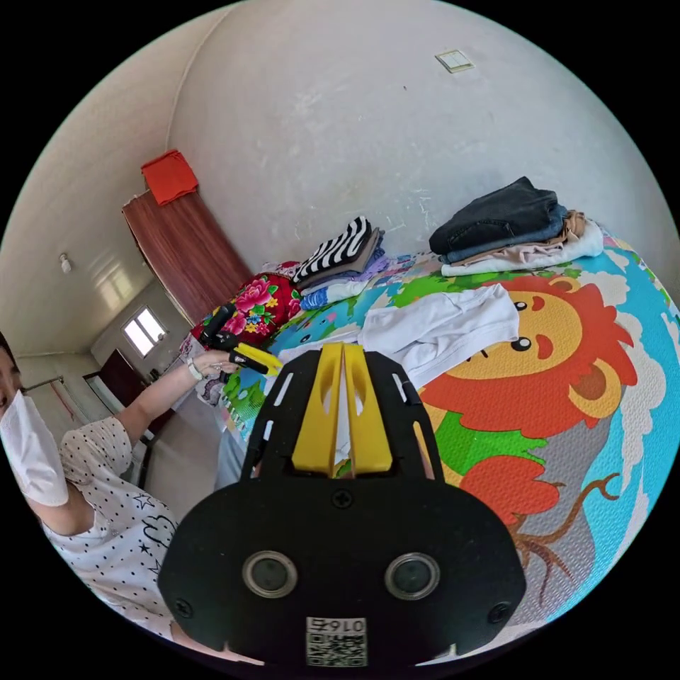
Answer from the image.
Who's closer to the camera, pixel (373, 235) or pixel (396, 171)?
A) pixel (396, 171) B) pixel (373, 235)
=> A) pixel (396, 171)
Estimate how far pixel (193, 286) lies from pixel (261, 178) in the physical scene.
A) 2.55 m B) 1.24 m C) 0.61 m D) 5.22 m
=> B) 1.24 m
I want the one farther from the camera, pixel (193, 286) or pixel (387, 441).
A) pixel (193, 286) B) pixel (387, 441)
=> A) pixel (193, 286)
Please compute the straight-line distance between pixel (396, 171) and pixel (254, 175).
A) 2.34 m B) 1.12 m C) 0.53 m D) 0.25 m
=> B) 1.12 m
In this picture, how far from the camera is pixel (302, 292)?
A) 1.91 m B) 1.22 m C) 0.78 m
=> B) 1.22 m
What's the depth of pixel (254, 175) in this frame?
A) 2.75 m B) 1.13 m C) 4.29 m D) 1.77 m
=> B) 1.13 m
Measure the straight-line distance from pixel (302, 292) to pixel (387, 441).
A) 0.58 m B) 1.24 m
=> B) 1.24 m
